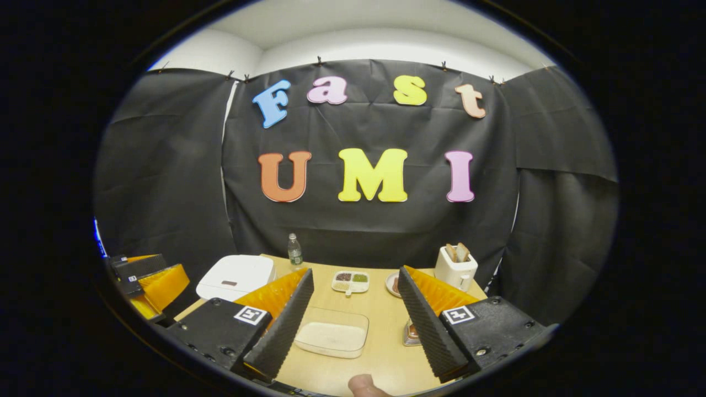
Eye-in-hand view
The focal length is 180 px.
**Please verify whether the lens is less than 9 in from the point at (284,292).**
Yes.

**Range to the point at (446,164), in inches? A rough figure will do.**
~34 in.

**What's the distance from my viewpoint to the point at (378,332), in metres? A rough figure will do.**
~0.42 m.

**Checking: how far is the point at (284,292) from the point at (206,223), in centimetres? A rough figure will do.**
~101 cm.

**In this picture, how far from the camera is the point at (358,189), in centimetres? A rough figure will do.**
~93 cm.

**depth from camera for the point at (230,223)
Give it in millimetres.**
~912 mm.

